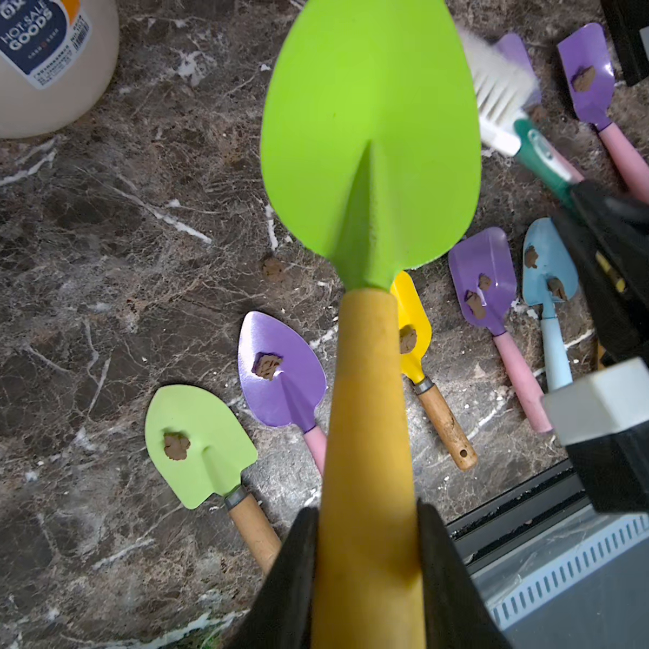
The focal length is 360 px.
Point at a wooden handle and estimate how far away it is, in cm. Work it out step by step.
Location: (431, 399)
Edges: (426, 390), (471, 467)
Apparent span = sqrt((471 - 426)^2 + (467 - 390)^2) = 89 px
Physical span: about 8.0 cm
Depth = focal length * physical span / apparent span = 360 * 8.0 / 89 = 32.4 cm
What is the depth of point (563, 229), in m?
0.200
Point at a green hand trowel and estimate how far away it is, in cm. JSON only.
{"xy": [201, 449], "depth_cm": 31.5}
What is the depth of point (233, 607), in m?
0.324
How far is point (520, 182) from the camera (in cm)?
39.6
